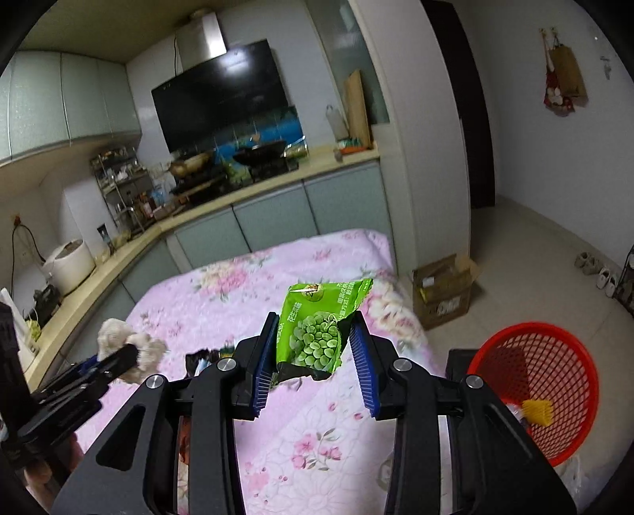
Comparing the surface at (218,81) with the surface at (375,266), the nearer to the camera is the surface at (375,266).
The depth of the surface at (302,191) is 113 cm.
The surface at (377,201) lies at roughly 119 cm from the camera.
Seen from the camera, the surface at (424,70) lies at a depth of 65 cm.
